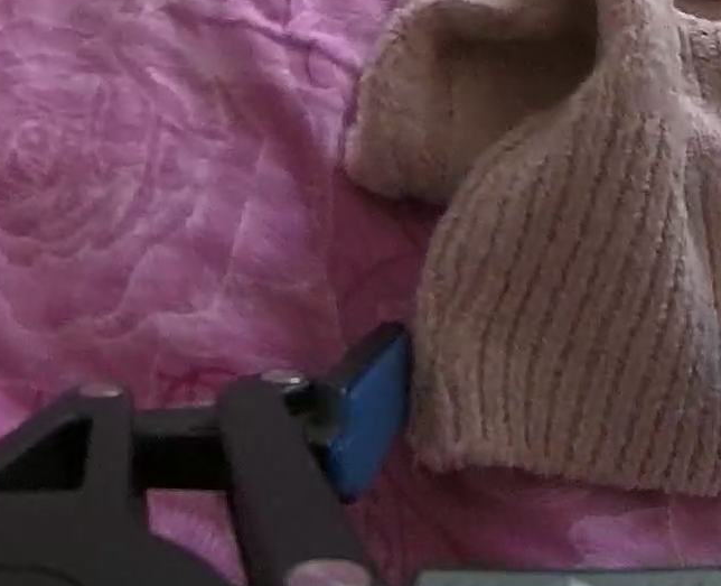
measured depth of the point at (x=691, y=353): 0.146 m
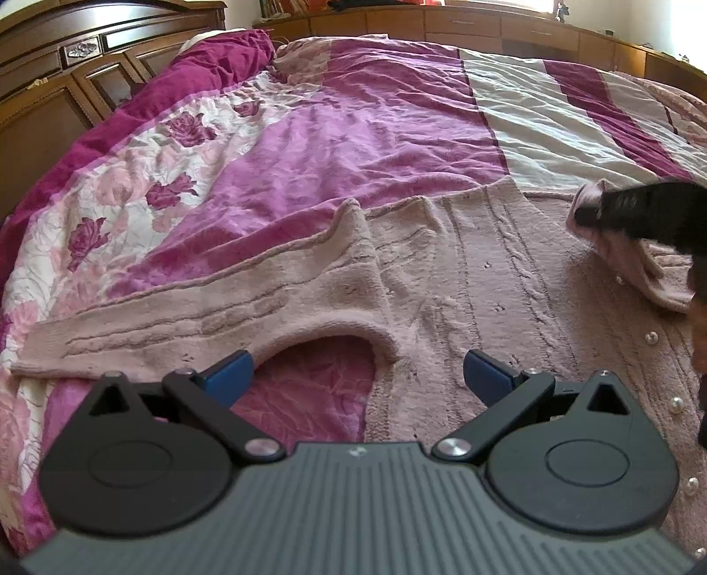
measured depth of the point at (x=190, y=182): 0.454 m
